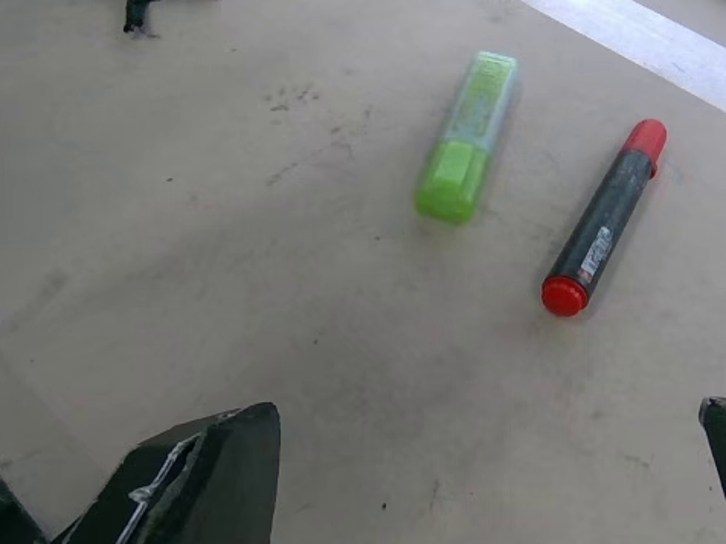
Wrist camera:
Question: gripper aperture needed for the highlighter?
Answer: approx. 0.022 metres

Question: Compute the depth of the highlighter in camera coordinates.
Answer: approx. 0.227 metres

